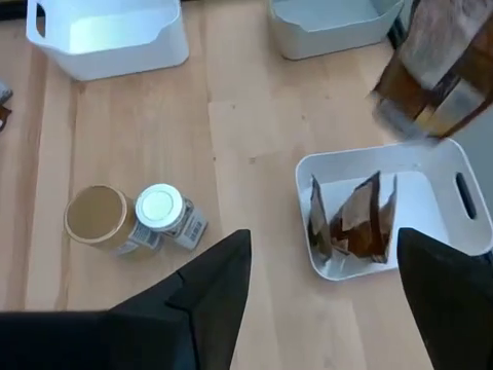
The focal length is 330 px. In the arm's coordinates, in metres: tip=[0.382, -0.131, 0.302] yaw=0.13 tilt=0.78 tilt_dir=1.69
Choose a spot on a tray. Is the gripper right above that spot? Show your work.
Tray: pixel (476, 222)
Going straight down, the gripper lands at: (298, 309)
Gap right in the image: about 0.198 m
Gap up in the image: about 0.086 m
Image right, in the arm's axes = (cos(yaw), sin(yaw)) = (cos(0.13), sin(0.13)) = (0.992, 0.130)
Image up, in the arm's axes = (-sin(yaw), cos(yaw)) = (-0.130, 0.992)
Move = gap right * image right + gap up * image up = 0.198 * (0.992, 0.130) + 0.086 * (-0.130, 0.992) = (0.185, 0.111) m
Target = tip + move = (0.382, -0.131) + (0.185, 0.111) = (0.567, -0.020) m
Length of the move = sqrt(0.185^2 + 0.111^2) = 0.216 m
Lined up (within 0.02 m)? 0.216 >= 0.02, so no
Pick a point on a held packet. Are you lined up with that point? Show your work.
Held packet: pixel (470, 57)
Going straight down, the gripper lands at: (298, 309)
Gap right in the image: about 0.089 m
Gap up in the image: about 0.112 m
Image right, in the arm's axes = (cos(yaw), sin(yaw)) = (cos(0.13), sin(0.13)) = (0.992, 0.130)
Image up, in the arm's axes = (-sin(yaw), cos(yaw)) = (-0.130, 0.992)
Move = gap right * image right + gap up * image up = 0.089 * (0.992, 0.130) + 0.112 * (-0.130, 0.992) = (0.074, 0.123) m
Target = tip + move = (0.382, -0.131) + (0.074, 0.123) = (0.456, -0.008) m
Length of the move = sqrt(0.074^2 + 0.123^2) = 0.144 m
Lined up (within 0.02 m)? 0.144 >= 0.02, so no
